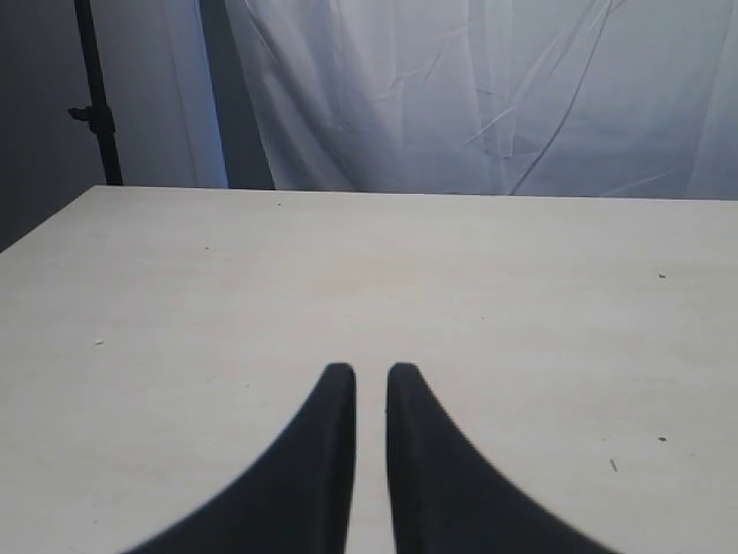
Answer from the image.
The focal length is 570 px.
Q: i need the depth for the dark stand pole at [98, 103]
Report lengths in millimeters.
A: That's 709 millimeters.
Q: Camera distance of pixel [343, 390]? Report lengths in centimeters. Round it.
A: Its depth is about 10 centimeters.
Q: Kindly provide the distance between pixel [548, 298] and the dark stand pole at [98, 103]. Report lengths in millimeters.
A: 581 millimeters
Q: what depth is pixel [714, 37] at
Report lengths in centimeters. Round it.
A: It's 68 centimeters away.
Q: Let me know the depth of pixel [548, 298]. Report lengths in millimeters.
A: It's about 478 millimeters away.
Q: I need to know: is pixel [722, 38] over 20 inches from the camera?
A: Yep.
